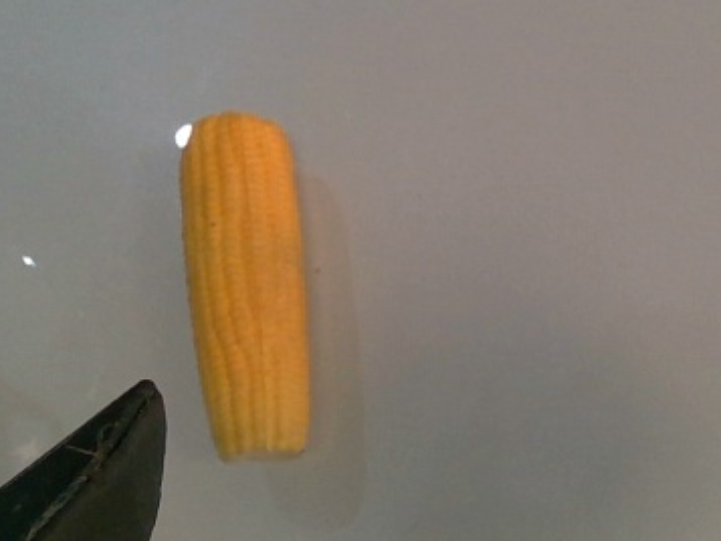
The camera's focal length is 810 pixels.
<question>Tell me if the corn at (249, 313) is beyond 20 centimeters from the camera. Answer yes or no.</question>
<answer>yes</answer>
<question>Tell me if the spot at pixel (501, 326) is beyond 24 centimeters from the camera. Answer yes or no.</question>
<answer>yes</answer>
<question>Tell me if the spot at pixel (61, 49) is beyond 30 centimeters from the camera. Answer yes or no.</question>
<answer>yes</answer>
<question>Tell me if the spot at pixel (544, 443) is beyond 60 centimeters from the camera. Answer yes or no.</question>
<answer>no</answer>
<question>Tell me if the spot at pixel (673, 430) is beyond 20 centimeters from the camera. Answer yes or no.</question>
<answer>yes</answer>
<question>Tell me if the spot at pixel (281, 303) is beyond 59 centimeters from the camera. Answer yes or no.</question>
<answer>no</answer>
